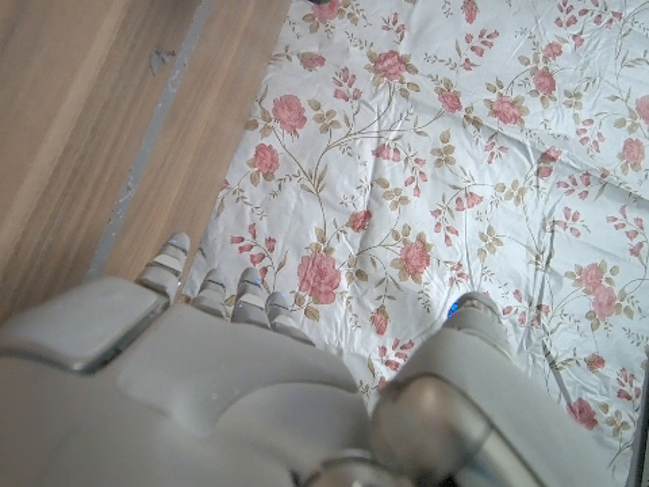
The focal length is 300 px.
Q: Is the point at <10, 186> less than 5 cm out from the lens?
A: No.
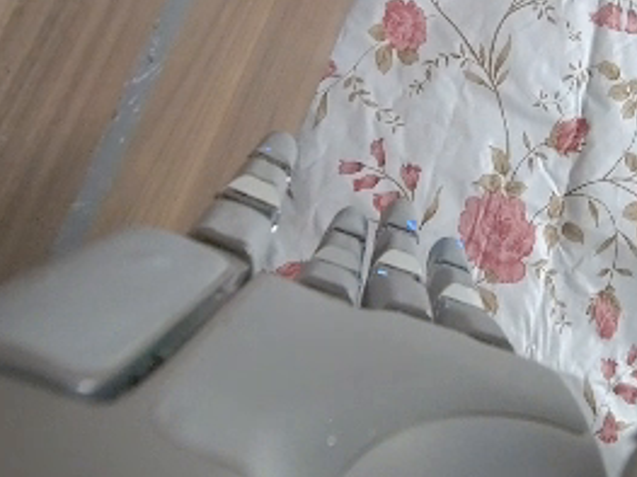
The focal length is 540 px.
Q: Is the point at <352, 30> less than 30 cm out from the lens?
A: No.
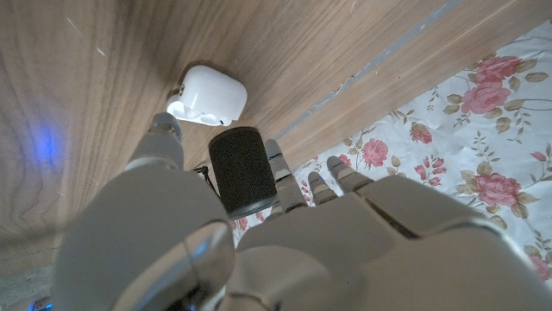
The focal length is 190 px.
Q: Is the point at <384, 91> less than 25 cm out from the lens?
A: No.
